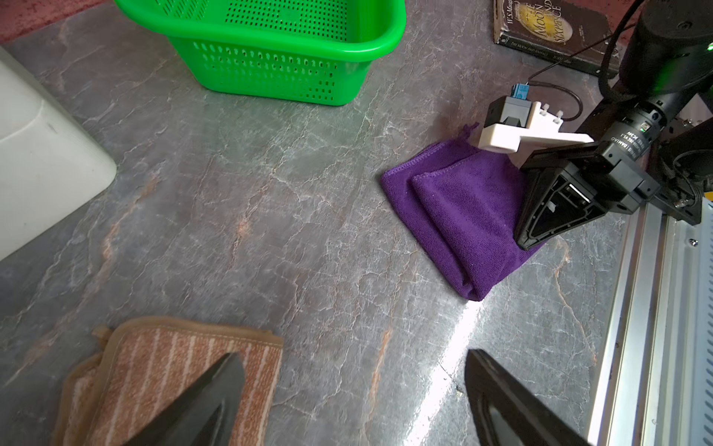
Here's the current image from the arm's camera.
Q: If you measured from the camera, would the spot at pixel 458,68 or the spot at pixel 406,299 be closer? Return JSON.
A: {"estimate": "spot at pixel 406,299"}
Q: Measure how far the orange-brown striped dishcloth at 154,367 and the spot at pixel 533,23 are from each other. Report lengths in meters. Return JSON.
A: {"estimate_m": 0.675}
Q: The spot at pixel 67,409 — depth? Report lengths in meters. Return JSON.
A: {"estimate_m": 0.176}
